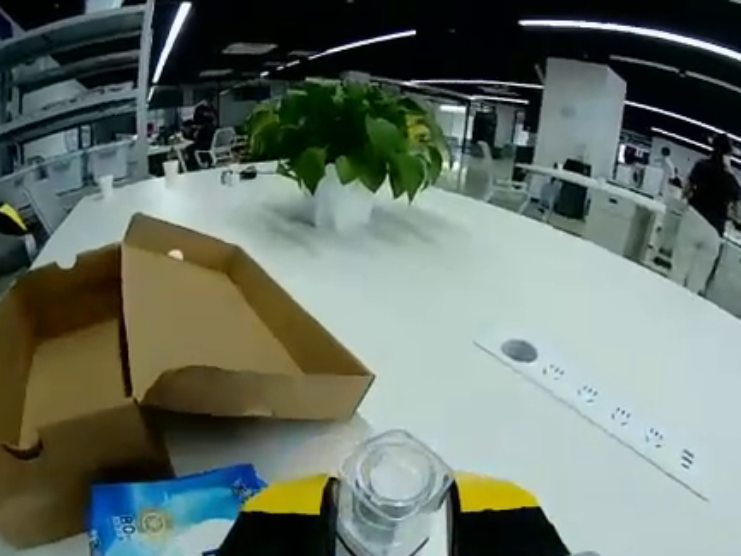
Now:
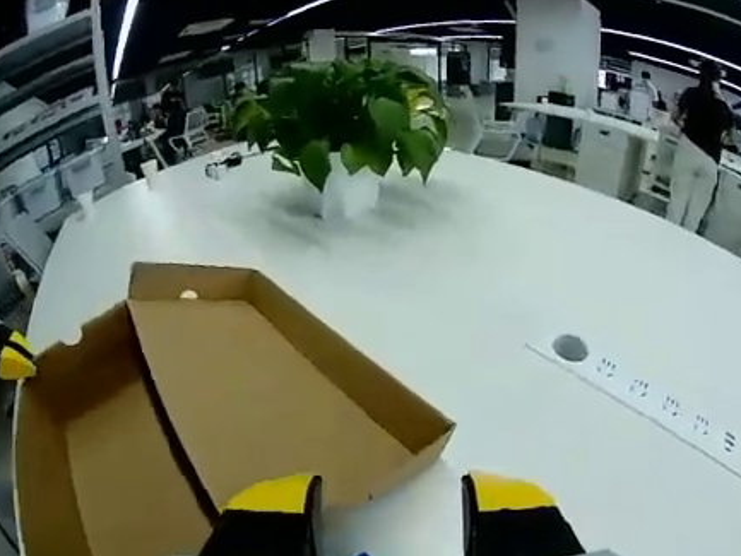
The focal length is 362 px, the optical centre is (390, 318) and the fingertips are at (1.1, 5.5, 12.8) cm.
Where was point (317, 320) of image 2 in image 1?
[281, 290]
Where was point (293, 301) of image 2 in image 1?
[265, 274]
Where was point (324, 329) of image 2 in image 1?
[285, 297]
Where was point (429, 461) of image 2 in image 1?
[345, 412]
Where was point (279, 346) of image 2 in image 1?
[245, 314]
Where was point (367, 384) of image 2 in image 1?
[312, 342]
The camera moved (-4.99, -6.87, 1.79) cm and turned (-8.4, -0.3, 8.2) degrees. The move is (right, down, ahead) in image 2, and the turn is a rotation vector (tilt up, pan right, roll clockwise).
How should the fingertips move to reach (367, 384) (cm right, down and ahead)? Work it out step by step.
Match in image 1: (312, 342)
Lens distortion: small
With the camera's turn undone = (312, 342) rotated by (8.4, 0.3, -8.2) degrees = (314, 300)
Parallax in y = 300 - 384 = -84 px
Pixels from centre = 300 - 318 = -18 px
Depth = (focal length * move down - pixels from centre * move ahead) / parallax = (362 * (-6.87) - (-18) * 1.79) / (-84) = (-2486.94 - (-32.22)) / (-84) = -2454.72 / (-84) = 29.2 cm
Right of the camera = (x - centre x) * depth / focal length = (367 - 390) * 29.2 / 362 = -1.9 cm
Down from the camera = (y - centre y) * depth / focal length = (384 - 318) * 29.2 / 362 = 5.3 cm
From the fingertips = (right, down, depth) - fingertips = (-1.9, 5.3, 29.2) - (1.1, 5.5, 12.8) = (-3.0, -0.2, 16.4) cm
Between the fingers? no
